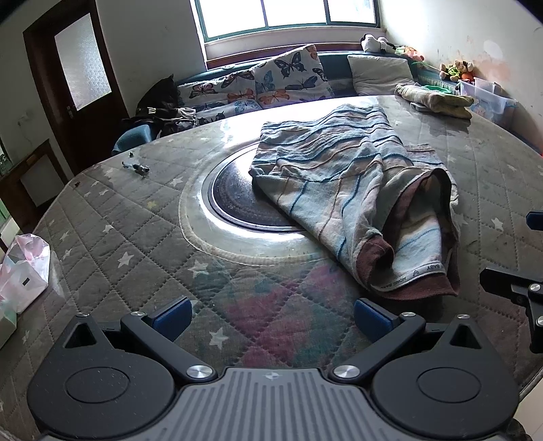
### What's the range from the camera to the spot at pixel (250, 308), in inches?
It's 7.9 in away.

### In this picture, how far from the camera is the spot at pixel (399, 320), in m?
Roughly 0.094 m.

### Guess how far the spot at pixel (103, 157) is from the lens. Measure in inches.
Approximately 81.5 in.

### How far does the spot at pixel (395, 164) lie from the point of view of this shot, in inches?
Maybe 10.2 in.

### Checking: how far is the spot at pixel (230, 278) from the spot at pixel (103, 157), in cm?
Straight line: 267.1 cm.

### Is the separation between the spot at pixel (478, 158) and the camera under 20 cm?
no

